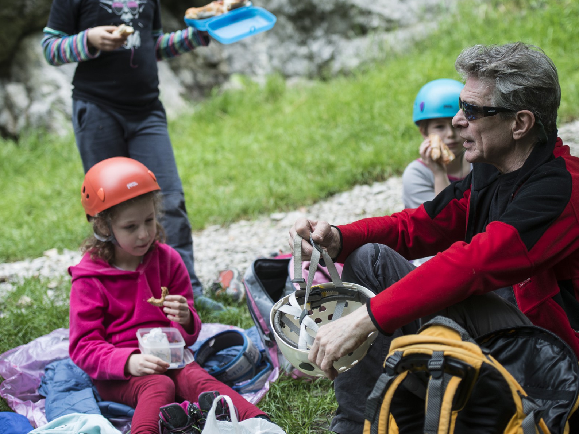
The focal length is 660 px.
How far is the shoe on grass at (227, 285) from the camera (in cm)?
442.2
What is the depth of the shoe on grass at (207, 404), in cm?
291.0
